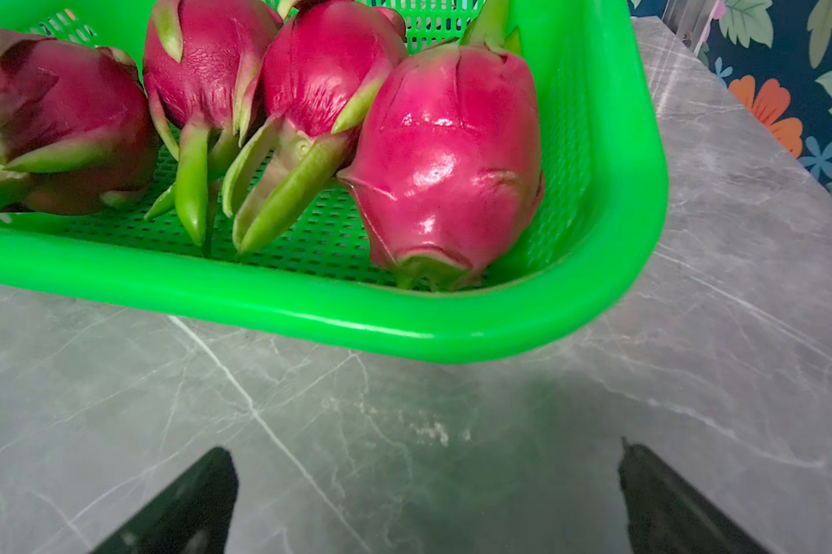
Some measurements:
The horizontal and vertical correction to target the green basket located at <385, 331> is 7 mm to the left and 28 mm up.
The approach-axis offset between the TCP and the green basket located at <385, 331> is 15 mm.
